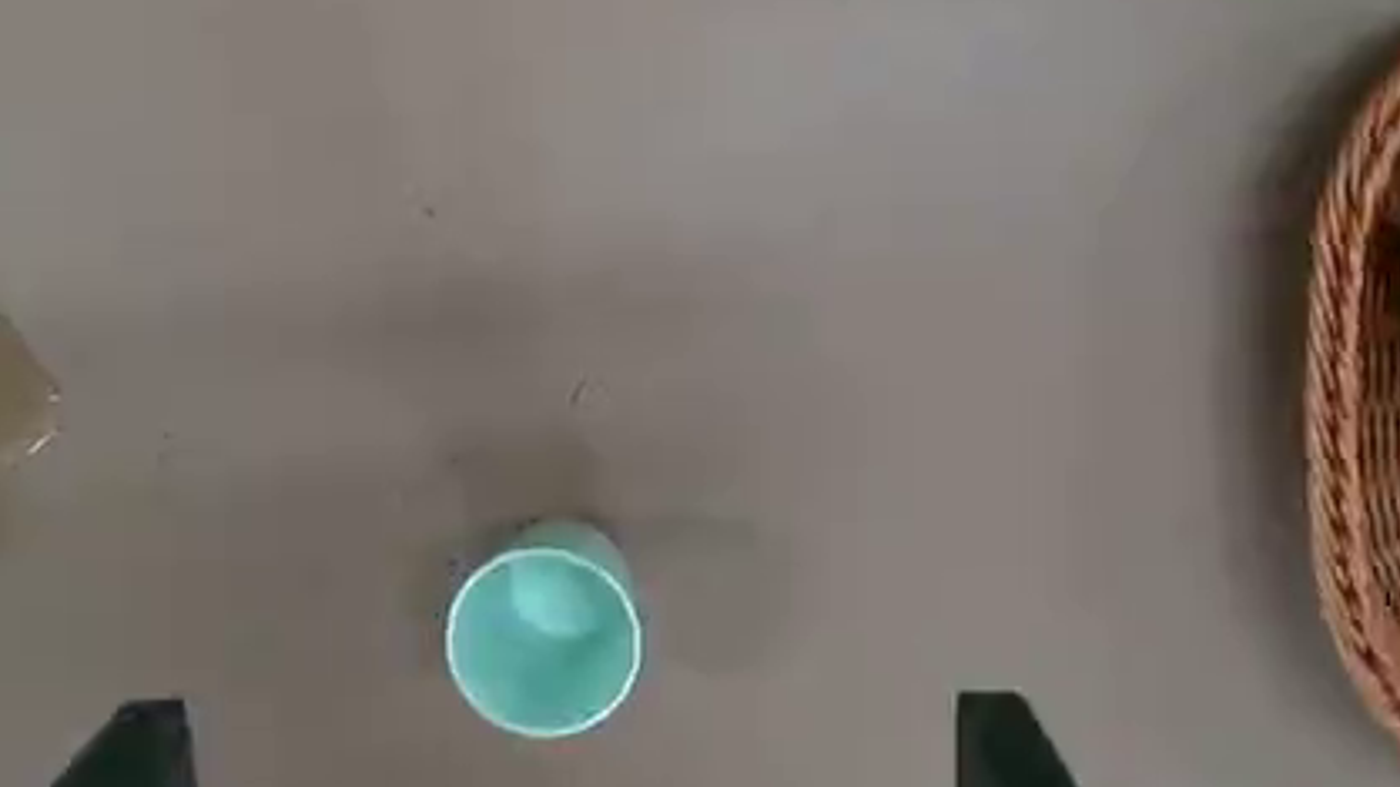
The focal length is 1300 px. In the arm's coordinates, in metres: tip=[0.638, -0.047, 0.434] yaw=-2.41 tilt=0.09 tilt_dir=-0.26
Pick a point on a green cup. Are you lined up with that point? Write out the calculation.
Green cup: pixel (544, 637)
Where the gripper would land: (688, 329)
Offset right in the picture ≈ -0.063 m
Offset up in the picture ≈ -0.130 m
Picture right, in the arm's axes = (cos(yaw), sin(yaw)) = (cos(-2.41), sin(-2.41)) = (-0.744, -0.668)
Picture up, in the arm's axes = (-sin(yaw), cos(yaw)) = (0.668, -0.744)
Move = offset right × picture right + offset up × picture up = -0.063 × (-0.744, -0.668) + (-0.130) × (0.668, -0.744) = (-0.040, 0.139) m
Goal = tip + move = (0.638, -0.047) + (-0.040, 0.139) = (0.598, 0.092) m
Distance to move = √((-0.040)² + 0.139²) = 0.145 m
Lined up (within 0.02 m)? 0.145 ≥ 0.02, so no
